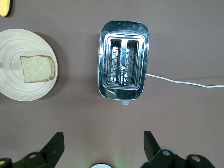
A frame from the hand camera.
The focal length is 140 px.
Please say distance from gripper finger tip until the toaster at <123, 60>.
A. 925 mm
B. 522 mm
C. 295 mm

C

